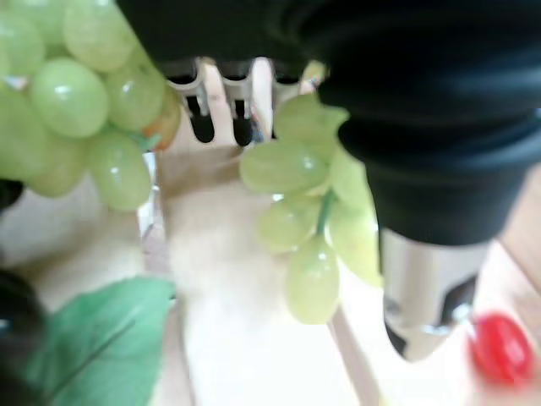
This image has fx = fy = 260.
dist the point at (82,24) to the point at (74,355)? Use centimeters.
12.9 centimetres
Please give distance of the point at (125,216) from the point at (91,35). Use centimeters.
9.0 centimetres
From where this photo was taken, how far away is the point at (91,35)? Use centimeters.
9.4 centimetres
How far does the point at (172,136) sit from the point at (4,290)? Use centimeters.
10.3 centimetres
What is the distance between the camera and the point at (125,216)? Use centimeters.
15.4 centimetres
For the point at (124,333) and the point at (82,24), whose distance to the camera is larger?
the point at (124,333)
